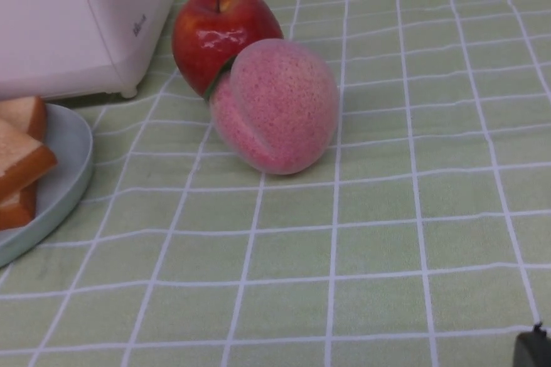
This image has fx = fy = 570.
In OpenGL-style texture coordinates with v = 0 at the bottom of the image, which has the greater v, the fuzzy pink peach or the shiny red apple? Answer: The shiny red apple.
A horizontal line sweeps down the photo from the top edge. Which of the fuzzy pink peach or the shiny red apple does it touch first? Answer: The shiny red apple.
